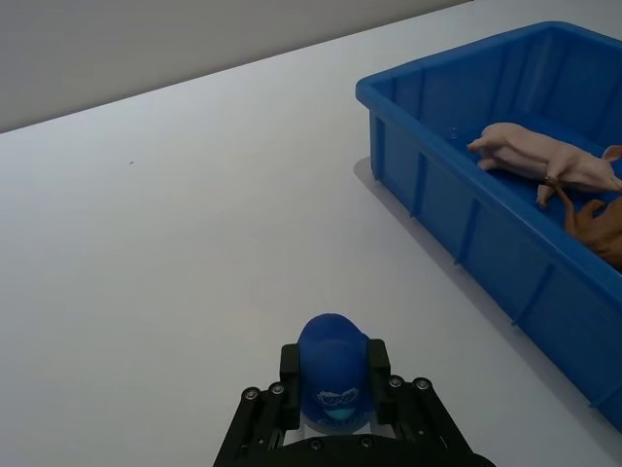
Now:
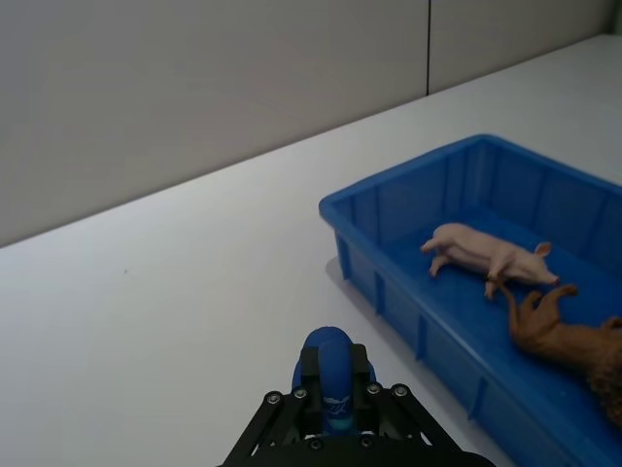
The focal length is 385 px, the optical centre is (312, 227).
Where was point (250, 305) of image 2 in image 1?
[269, 202]
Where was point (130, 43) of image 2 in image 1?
out of view
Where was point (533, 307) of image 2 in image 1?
[592, 216]
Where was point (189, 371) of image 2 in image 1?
[201, 261]
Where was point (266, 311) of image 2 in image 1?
[287, 208]
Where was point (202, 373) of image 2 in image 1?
[216, 264]
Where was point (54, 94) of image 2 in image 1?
out of view
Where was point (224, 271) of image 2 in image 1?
[241, 167]
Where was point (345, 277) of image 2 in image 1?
[376, 178]
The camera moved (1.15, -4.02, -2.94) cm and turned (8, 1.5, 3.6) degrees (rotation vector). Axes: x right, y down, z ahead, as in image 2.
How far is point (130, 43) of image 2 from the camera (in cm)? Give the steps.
Match in image 1: out of view, so can't triangulate
Depth ≈ 38.2 cm
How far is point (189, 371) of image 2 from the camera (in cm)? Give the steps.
Match in image 1: (201, 261)
Lens distortion: small
Corrected for the turn = (201, 261) rotated by (-8, -1.5, -3.6) degrees = (191, 324)
Shift in y = 324 - 371 = -47 px
Pixels from centre = 324 - 227 = 97 px
Depth = (focal length × move down - pixels from centre × move ahead) / shift = (385 × (-4.02) - 97 × (-2.94)) / (-47) = (-1547.7 - (-285.18)) / (-47) = -1262.52 / (-47) = 26.9 cm
